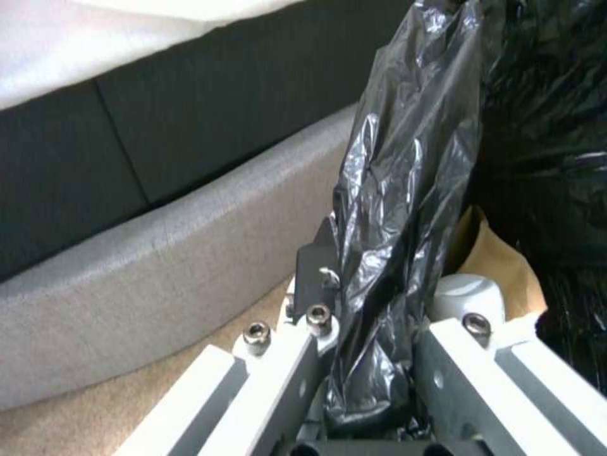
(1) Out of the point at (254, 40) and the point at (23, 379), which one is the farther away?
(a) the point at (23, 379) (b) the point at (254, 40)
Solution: (a) the point at (23, 379)
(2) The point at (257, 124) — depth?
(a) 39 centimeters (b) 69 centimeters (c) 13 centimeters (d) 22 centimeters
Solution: (a) 39 centimeters
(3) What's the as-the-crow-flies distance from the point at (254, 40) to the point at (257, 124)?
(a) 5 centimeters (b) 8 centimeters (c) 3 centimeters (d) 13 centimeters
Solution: (b) 8 centimeters
